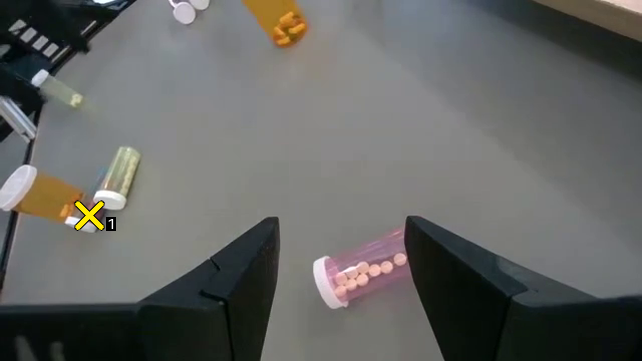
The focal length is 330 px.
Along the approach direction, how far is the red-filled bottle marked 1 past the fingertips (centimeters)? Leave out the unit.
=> 19.5
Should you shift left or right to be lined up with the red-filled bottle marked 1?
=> left
